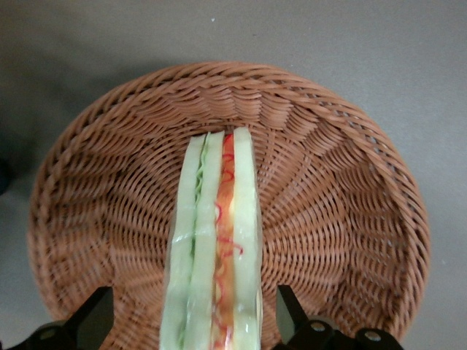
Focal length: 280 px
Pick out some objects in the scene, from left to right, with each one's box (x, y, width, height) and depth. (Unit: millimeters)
brown wicker basket: [28, 62, 402, 288], 227 mm
wrapped sandwich: [160, 128, 102, 222], 141 mm

